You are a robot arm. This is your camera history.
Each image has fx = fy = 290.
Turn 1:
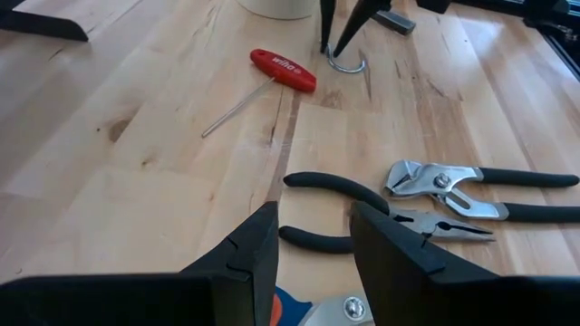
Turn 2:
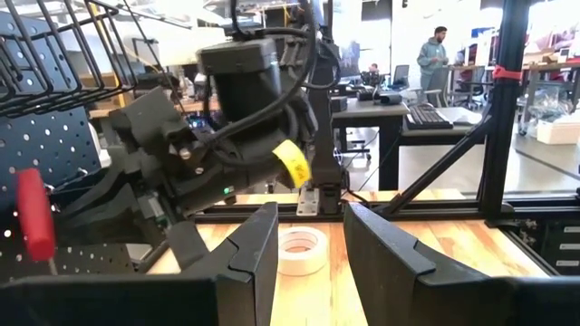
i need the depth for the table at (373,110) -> 45.3 in.
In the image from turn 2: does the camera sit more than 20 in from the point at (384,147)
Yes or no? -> Yes.
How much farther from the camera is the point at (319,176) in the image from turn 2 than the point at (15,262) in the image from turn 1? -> 20.3 in.
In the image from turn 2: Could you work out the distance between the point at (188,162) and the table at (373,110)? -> 41.0 in.
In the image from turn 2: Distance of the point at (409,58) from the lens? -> 174.6 in.
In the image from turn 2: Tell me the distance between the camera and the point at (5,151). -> 10.2 in.
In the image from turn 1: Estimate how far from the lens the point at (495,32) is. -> 18.0 in.
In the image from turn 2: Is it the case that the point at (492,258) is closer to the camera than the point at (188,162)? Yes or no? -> No.
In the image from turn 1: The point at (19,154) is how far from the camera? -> 8.0 in.
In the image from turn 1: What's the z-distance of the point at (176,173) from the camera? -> 8.4 in.
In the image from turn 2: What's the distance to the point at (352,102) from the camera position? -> 54.8 in.
